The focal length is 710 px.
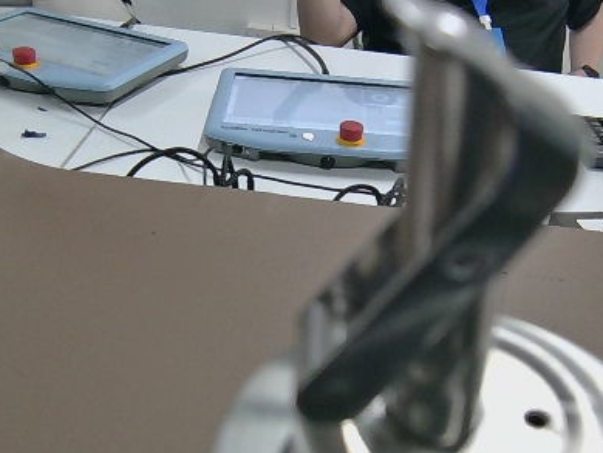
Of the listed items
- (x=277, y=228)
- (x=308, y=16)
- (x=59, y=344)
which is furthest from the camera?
(x=308, y=16)

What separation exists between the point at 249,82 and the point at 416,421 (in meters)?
0.890

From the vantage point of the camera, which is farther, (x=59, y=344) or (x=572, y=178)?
(x=59, y=344)

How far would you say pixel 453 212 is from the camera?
11.6 cm

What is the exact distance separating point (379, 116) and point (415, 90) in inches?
32.54

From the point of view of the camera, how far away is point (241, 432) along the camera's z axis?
0.162 meters

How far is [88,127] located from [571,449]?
2.777 feet

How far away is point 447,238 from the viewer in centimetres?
11.7

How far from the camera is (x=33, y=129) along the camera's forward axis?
0.891 metres

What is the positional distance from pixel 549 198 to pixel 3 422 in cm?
34.6

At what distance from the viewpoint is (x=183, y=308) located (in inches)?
18.36

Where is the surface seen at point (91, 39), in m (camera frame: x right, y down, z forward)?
(-0.304, -0.271, 1.083)

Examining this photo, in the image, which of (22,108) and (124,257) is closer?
(124,257)

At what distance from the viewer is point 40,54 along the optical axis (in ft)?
3.328

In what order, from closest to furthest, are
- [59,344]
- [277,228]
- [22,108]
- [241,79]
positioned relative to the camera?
1. [59,344]
2. [277,228]
3. [22,108]
4. [241,79]

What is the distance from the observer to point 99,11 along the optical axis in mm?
1316

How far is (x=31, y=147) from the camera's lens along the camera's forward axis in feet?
2.796

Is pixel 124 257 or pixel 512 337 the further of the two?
pixel 124 257

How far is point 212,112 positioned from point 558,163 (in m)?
0.817

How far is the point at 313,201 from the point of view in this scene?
0.593m

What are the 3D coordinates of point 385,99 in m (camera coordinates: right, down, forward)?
(0.115, -0.171, 0.980)

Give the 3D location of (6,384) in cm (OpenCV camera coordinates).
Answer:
(-16.3, 8.8, 40.0)

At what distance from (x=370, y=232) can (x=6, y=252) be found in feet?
0.864
